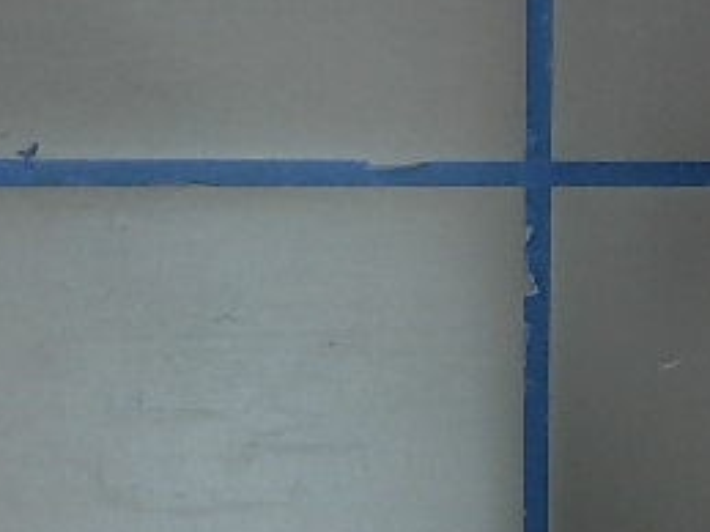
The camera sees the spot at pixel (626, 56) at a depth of 18.7 inches.
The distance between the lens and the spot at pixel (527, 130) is 18.9 inches.
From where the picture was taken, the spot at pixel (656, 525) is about 19.2 inches away.
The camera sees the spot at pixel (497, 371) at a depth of 19.2 inches.
